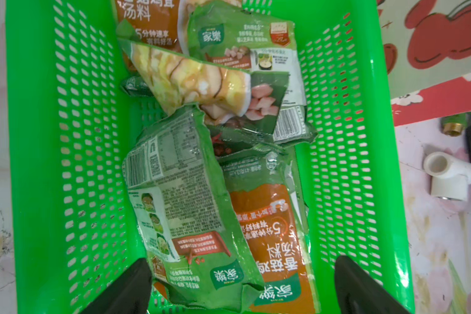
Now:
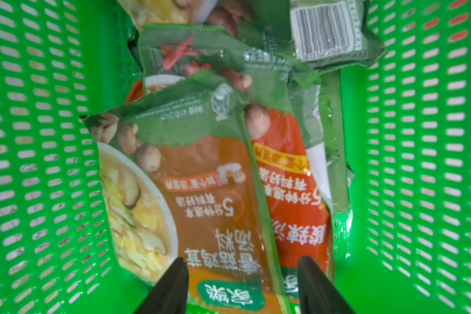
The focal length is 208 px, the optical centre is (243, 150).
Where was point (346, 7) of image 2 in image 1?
[295, 110]
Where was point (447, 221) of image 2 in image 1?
[360, 231]
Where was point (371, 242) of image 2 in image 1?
[323, 254]
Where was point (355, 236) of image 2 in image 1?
[313, 252]
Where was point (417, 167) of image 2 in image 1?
[342, 201]
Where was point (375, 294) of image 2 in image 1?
[329, 289]
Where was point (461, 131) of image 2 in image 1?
[358, 181]
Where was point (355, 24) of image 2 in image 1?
[301, 120]
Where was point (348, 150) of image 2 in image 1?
[304, 193]
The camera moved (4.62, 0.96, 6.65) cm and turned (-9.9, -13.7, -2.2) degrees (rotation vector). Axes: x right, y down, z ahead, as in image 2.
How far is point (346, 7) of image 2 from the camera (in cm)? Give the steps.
Same point in image 1: (295, 110)
Lens distortion: small, but non-square pixels can throw off triangulation
Depth by eye ≈ 13.2 cm
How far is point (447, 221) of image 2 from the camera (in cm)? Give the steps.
Same point in image 1: (360, 231)
Lens distortion: small, but non-square pixels can throw off triangulation
Depth by eye ≈ 10.9 cm
